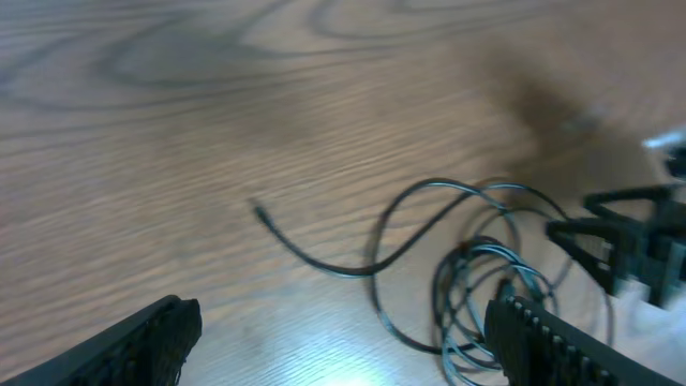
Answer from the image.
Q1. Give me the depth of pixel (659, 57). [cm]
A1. It's roughly 50.3 centimetres from the lens.

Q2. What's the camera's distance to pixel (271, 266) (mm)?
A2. 319 millimetres, roughly.

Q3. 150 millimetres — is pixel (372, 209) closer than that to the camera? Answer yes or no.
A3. no

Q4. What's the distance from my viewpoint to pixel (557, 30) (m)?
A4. The camera is 0.460 metres from pixel (557, 30).

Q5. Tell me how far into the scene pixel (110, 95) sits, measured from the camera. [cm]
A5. About 30.7 centimetres from the camera.

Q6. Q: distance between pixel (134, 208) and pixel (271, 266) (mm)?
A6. They're about 128 millimetres apart.

